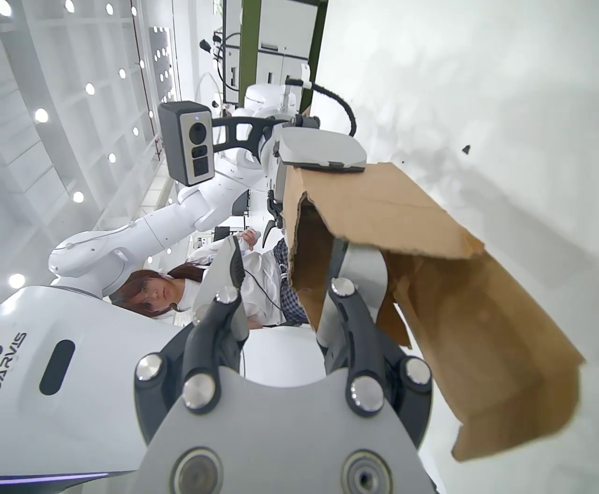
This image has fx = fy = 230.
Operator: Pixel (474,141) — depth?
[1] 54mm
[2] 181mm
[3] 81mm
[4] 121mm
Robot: 2
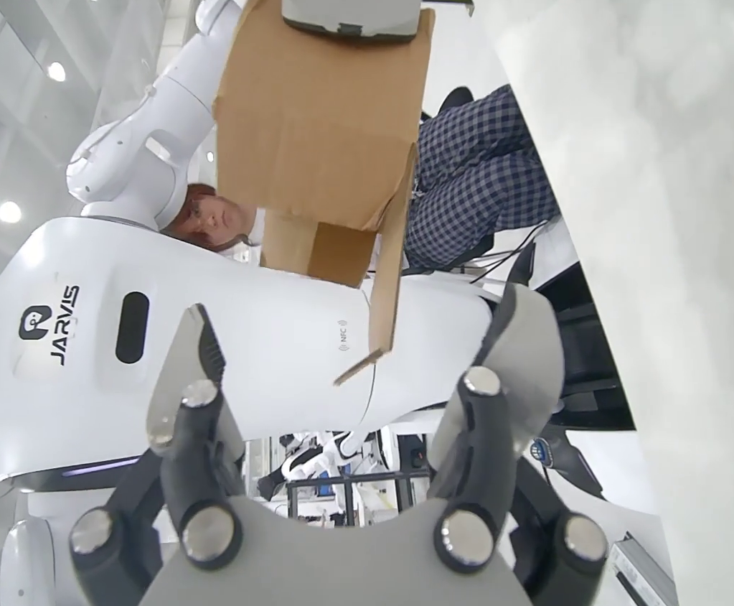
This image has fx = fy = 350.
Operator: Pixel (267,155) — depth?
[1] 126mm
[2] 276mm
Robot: 1
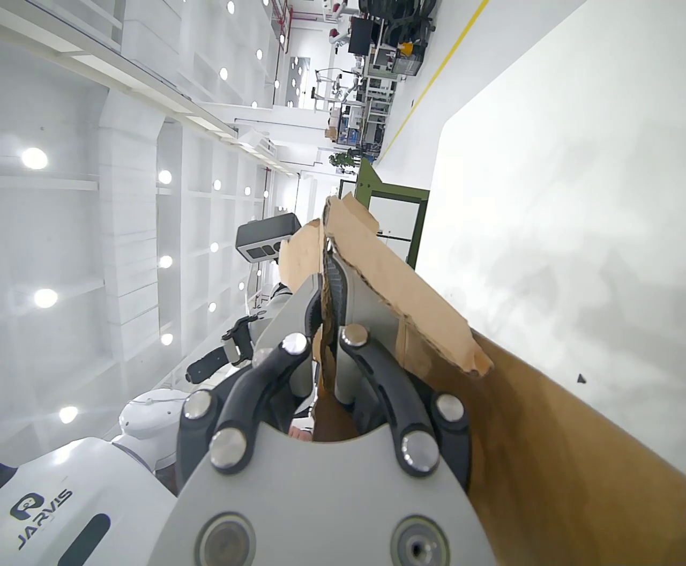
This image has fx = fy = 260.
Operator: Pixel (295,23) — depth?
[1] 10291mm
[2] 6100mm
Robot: 2
